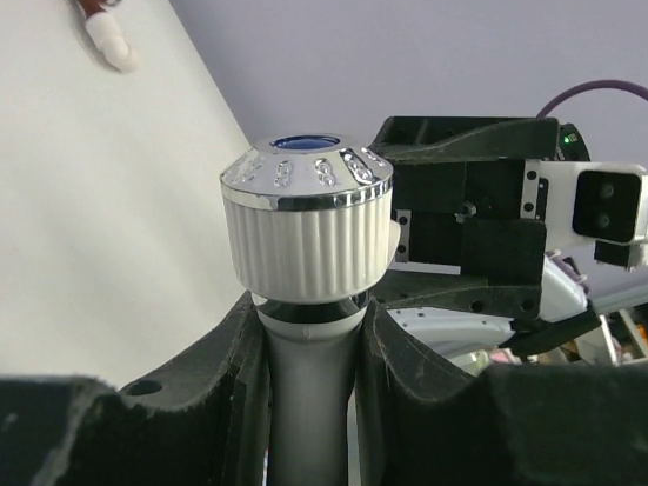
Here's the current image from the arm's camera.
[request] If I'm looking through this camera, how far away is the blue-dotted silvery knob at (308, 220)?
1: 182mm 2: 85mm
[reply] 2
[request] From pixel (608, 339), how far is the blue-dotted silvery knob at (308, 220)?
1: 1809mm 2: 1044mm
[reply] 2
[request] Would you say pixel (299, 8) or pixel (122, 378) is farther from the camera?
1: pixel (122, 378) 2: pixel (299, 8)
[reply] 2
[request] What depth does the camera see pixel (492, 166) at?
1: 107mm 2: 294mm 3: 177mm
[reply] 2
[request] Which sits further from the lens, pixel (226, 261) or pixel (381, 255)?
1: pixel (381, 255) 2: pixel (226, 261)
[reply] 2
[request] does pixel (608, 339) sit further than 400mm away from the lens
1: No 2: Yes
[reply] 2
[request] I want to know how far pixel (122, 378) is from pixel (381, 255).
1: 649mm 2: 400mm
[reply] 2
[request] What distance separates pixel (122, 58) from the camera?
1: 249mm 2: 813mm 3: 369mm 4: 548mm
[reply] 4
